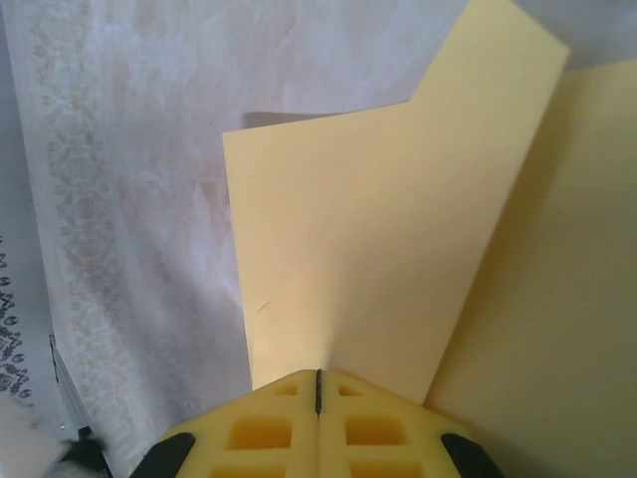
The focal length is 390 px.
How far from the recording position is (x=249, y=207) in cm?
11.0

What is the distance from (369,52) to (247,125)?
45mm

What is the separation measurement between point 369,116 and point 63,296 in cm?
44.0

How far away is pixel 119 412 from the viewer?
0.946 feet

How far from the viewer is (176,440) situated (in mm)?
61

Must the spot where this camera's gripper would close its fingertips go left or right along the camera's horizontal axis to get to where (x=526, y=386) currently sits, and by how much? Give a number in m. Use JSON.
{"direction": "right", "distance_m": 0.032}

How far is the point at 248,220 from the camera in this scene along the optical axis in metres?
0.111

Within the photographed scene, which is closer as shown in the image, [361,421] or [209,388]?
[361,421]

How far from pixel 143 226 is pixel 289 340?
0.112 m

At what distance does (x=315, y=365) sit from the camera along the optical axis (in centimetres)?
9.8

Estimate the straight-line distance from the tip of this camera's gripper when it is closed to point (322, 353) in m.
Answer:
0.009

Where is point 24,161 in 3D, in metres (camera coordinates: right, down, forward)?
(-0.379, -0.105, 0.499)

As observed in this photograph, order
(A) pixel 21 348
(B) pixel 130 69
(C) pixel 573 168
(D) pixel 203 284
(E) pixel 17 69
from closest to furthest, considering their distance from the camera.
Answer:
(C) pixel 573 168 → (D) pixel 203 284 → (B) pixel 130 69 → (E) pixel 17 69 → (A) pixel 21 348

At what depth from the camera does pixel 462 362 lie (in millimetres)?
68

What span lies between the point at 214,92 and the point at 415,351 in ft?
0.303

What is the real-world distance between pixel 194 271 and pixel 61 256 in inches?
12.23

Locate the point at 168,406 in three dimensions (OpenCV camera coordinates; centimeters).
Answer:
(-7.6, 8.3, 19.8)

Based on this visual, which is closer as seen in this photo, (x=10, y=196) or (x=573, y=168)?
(x=573, y=168)

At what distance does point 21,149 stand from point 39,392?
359 millimetres

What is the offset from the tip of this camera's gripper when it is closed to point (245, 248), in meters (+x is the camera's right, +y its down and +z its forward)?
(-0.022, -0.034, 0.021)

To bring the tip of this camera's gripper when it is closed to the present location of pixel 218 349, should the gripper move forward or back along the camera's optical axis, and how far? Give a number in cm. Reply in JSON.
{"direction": "forward", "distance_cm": 4.9}

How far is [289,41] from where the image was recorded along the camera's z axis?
0.088m

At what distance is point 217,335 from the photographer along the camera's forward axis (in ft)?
0.463

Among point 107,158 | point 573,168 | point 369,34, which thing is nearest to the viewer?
point 573,168

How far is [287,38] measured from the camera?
0.291ft

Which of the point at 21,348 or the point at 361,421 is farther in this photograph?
the point at 21,348

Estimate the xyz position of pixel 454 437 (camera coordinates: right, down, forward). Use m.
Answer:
(0.021, 0.031, 0.061)
